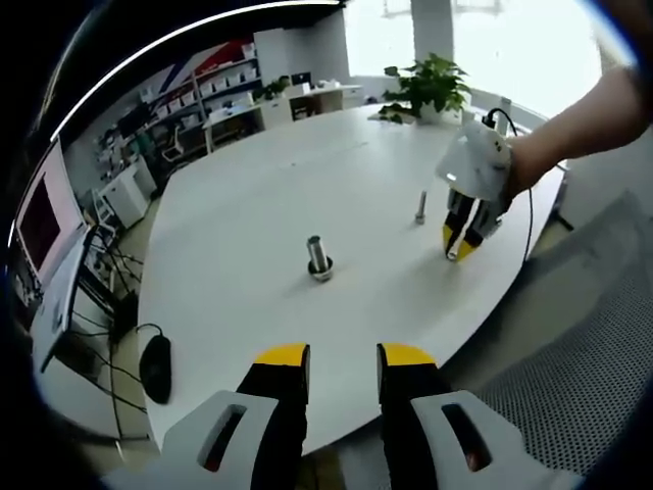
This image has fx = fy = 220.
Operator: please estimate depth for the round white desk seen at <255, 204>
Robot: 458 mm
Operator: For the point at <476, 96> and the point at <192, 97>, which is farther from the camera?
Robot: the point at <192, 97>
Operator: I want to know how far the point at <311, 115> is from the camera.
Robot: 3373 mm
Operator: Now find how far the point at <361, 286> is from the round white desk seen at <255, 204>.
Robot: 318 mm
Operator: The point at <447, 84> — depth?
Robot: 643 mm
